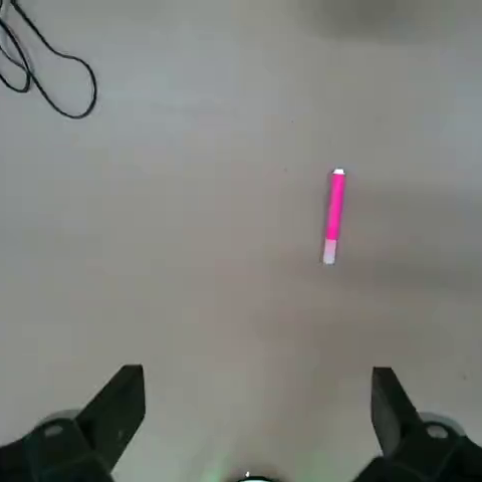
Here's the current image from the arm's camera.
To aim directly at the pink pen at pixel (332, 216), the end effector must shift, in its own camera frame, up.
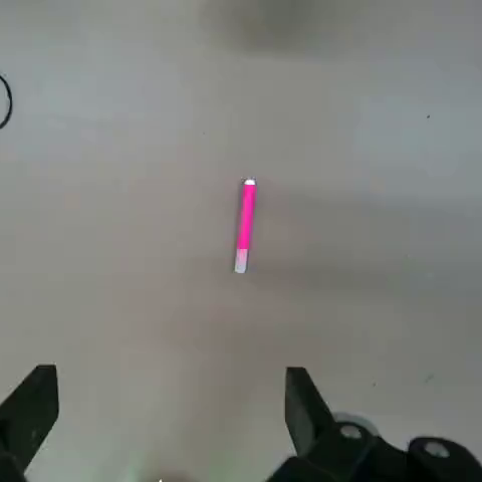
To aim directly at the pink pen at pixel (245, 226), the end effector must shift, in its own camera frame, up.
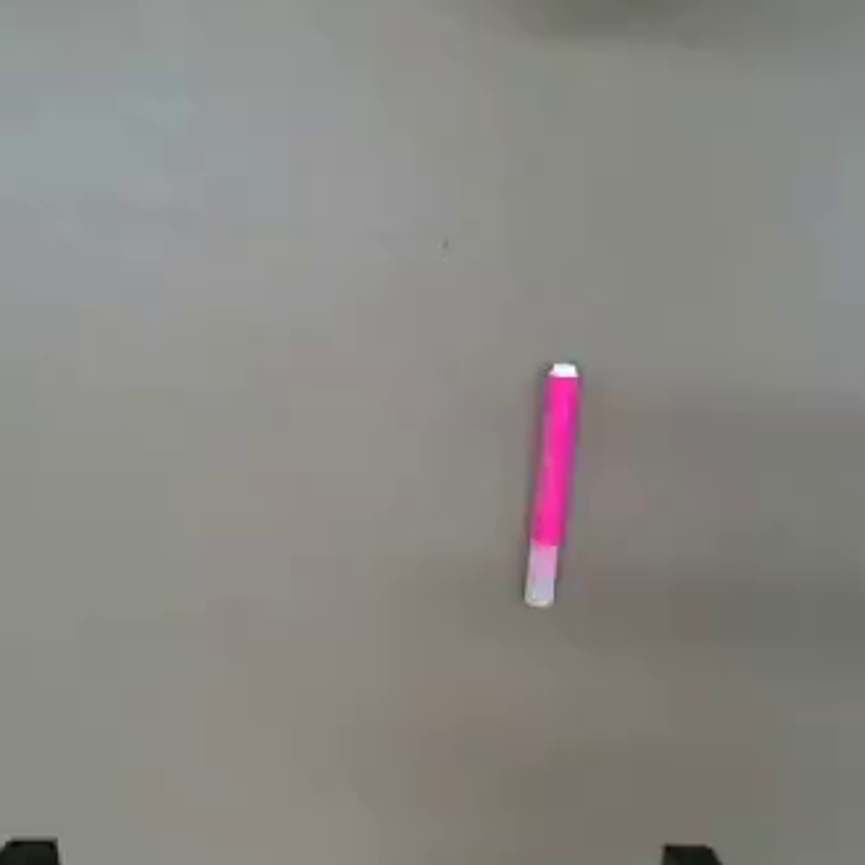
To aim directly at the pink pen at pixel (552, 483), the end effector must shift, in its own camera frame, up.
